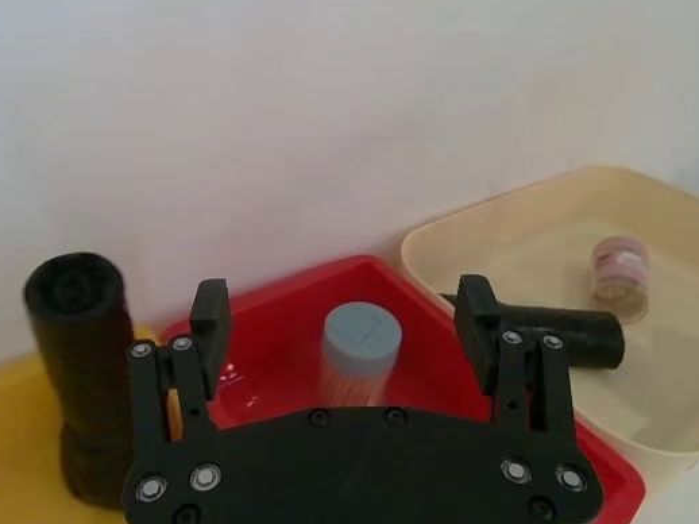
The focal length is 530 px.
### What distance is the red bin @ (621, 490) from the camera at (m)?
0.298

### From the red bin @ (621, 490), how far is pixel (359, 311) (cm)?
18.1

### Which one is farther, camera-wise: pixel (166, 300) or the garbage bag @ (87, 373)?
pixel (166, 300)

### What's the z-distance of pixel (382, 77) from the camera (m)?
0.360

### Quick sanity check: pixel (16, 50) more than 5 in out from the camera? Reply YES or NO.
YES

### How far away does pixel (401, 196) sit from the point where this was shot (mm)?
442

